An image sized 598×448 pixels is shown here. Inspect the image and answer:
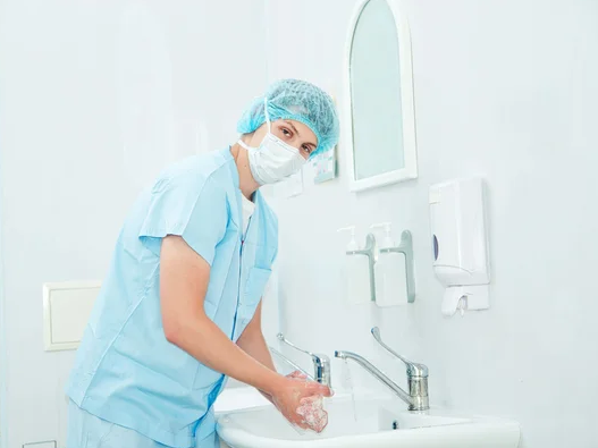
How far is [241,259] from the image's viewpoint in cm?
165

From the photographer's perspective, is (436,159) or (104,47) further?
(104,47)

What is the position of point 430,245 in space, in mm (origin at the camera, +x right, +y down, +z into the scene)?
(287, 47, 1613)

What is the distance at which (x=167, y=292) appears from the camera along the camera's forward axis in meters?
1.36

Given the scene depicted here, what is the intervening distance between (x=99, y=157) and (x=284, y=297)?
0.78 meters

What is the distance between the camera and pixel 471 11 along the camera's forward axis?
4.87ft

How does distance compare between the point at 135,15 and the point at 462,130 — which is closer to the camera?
the point at 462,130

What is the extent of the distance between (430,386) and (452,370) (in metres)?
0.09

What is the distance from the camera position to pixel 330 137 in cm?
167

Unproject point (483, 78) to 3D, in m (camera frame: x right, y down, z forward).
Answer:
(0.36, -0.28, 1.45)

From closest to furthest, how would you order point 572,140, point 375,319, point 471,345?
point 572,140 < point 471,345 < point 375,319

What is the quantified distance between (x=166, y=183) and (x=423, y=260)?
1.95 ft

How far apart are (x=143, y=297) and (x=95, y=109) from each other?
1122 millimetres

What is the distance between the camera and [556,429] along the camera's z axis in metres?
1.27

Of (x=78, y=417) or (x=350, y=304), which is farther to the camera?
(x=350, y=304)

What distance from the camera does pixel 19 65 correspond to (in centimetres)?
233

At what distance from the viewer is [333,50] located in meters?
2.12

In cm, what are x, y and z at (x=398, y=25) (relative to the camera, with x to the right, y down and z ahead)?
(23, -46, 171)

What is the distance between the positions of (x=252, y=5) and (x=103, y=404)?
1677 mm

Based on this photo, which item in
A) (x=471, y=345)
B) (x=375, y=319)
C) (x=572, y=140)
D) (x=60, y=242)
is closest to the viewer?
(x=572, y=140)

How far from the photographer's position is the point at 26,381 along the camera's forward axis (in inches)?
89.9

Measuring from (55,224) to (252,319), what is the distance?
2.79 ft

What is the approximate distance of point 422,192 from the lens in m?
1.66
